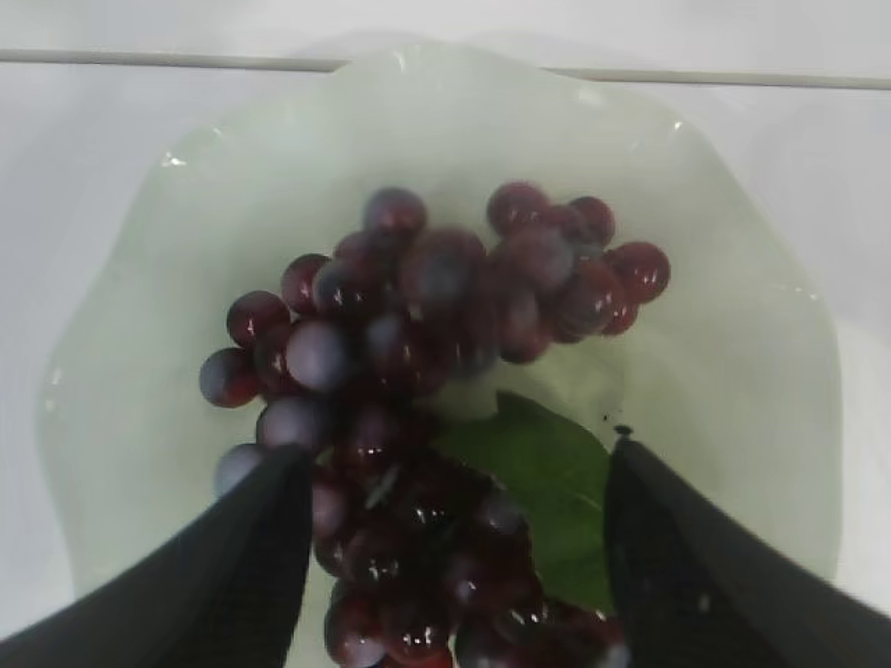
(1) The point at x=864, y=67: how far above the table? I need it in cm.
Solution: About 0.0 cm
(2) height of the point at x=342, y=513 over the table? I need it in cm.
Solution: About 8.7 cm
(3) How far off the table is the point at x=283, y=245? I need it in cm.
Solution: About 1.5 cm
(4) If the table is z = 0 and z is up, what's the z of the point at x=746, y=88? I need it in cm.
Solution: About 0.0 cm
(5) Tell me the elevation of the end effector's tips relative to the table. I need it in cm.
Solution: About 11.6 cm
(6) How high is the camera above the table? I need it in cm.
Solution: About 23.8 cm
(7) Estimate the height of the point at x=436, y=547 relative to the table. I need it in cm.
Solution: About 9.5 cm
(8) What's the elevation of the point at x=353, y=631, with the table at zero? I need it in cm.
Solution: About 9.5 cm
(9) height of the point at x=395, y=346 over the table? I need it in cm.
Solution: About 8.9 cm
